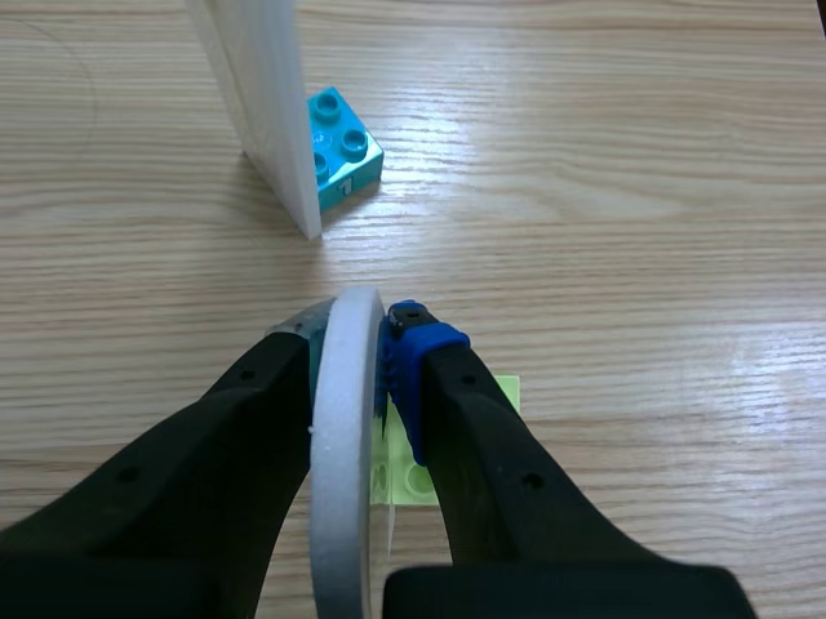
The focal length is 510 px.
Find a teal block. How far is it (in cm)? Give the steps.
Pixel: (349, 155)
Edges: (341, 96), (352, 192)
Apparent size = sqrt((352 - 341)^2 + (192 - 96)^2) = 97 px
Actual size ≈ 3.6 cm
Depth = focal length * actual size / apparent size = 510 * 3.6 / 97 = 18.9 cm
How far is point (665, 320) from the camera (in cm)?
21.6
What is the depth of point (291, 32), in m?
0.099
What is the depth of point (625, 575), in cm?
4.4
